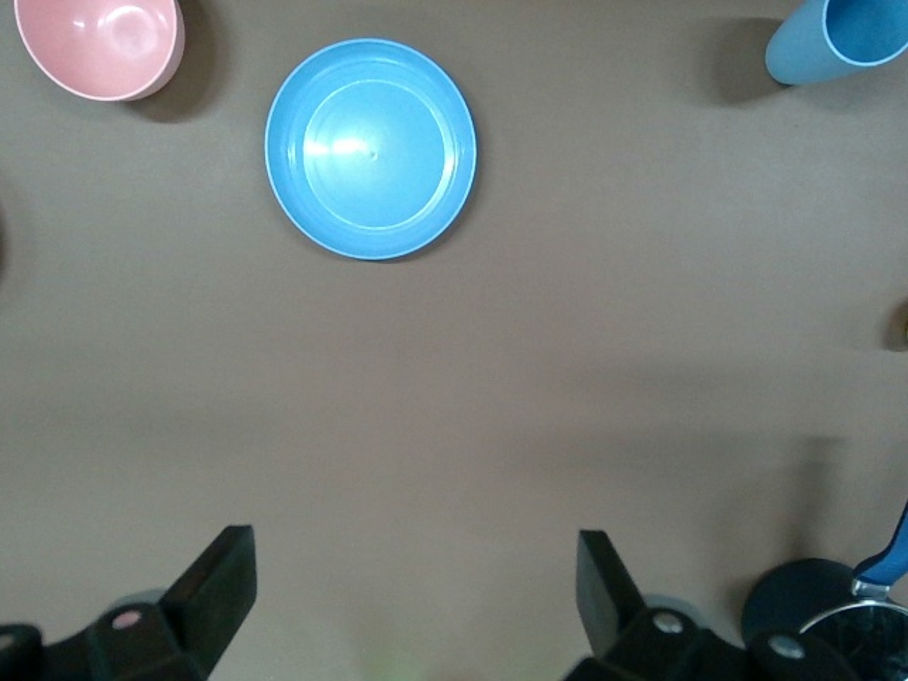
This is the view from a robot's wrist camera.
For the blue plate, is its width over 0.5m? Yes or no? No
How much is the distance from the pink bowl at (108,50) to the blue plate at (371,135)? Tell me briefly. Just about 0.255m.
